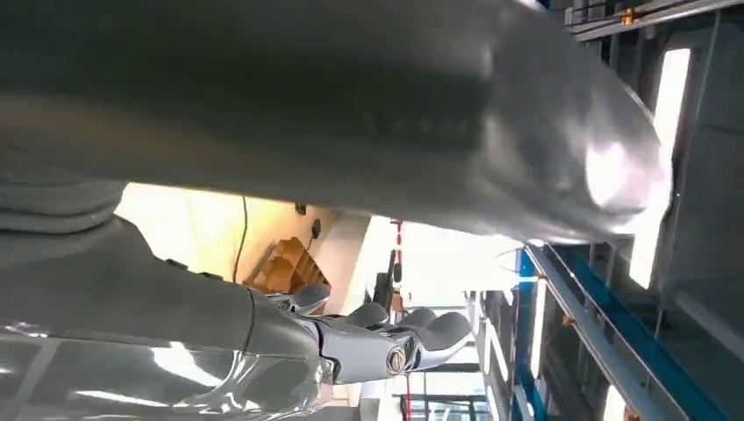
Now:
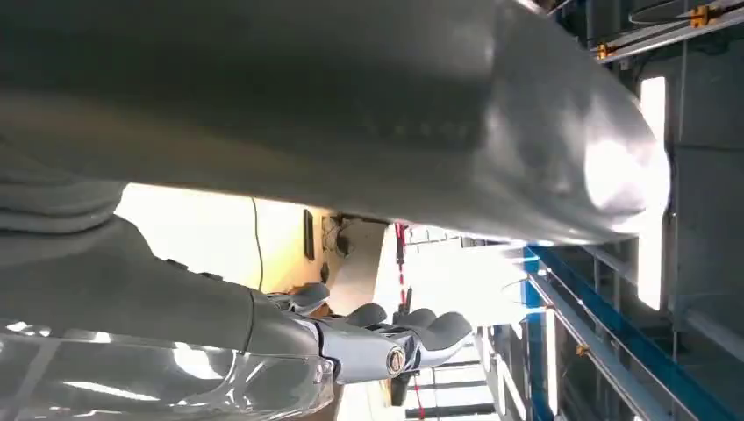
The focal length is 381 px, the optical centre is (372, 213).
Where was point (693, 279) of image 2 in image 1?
[687, 261]
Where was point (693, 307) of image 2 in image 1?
[682, 288]
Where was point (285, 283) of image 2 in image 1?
[271, 237]
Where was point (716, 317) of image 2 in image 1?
[703, 300]
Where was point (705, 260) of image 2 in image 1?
[702, 244]
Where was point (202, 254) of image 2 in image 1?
[181, 203]
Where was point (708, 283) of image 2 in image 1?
[701, 266]
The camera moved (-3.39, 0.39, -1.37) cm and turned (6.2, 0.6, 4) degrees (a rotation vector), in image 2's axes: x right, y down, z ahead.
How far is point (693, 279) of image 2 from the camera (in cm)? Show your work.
Same point in image 1: (687, 261)
Lens distortion: small
Corrected for the turn = (687, 261) rotated by (-6.2, -0.6, -4) degrees = (689, 281)
Disparity in x = 689 - 693 = -4 px, too small to triangulate
Depth ≈ 239.1 cm
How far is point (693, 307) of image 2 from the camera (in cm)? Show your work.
Same point in image 1: (682, 288)
Lens distortion: small
Corrected for the turn = (682, 288) rotated by (-6.2, -0.6, -4) degrees = (689, 309)
Disparity in x = 689 - 693 = -4 px, too small to triangulate
Depth ≈ 240.4 cm
